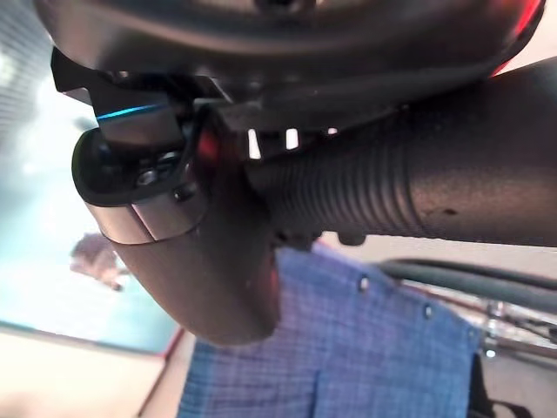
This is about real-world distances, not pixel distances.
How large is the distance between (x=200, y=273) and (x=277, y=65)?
0.164 ft

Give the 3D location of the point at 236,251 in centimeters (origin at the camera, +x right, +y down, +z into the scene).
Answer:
(-1.1, 0.9, 7.1)

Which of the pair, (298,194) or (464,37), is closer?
(464,37)

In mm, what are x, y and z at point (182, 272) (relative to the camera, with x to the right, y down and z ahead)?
(-24, 14, 66)

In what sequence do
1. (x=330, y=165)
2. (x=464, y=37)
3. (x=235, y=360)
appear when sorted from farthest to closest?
(x=235, y=360)
(x=330, y=165)
(x=464, y=37)

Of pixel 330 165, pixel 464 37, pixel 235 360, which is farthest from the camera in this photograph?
pixel 235 360

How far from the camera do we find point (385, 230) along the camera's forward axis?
68mm

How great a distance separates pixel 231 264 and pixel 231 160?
2.8cm

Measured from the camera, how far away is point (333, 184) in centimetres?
6.9

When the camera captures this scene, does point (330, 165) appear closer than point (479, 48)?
No

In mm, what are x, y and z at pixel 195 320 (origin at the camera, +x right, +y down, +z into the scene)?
(-25, 31, 79)

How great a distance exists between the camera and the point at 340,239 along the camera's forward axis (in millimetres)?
131

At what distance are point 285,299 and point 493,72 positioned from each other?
0.502ft

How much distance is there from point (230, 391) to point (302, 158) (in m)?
0.145

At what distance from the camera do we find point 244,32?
4.1cm

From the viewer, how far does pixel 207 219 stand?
0.198 ft

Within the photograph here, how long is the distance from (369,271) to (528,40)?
19.7 cm

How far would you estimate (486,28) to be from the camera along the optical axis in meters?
0.041

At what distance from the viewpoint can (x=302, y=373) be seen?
175mm

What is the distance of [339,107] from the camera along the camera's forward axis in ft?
0.194

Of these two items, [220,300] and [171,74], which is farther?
[220,300]

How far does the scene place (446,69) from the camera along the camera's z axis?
0.047m
